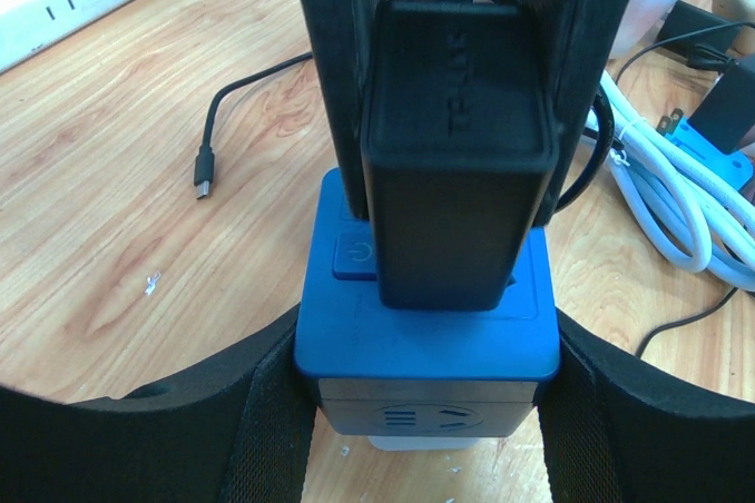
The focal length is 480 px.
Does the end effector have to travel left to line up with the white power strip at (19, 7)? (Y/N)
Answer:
Y
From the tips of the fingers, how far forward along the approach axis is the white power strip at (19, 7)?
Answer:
0.159 meters
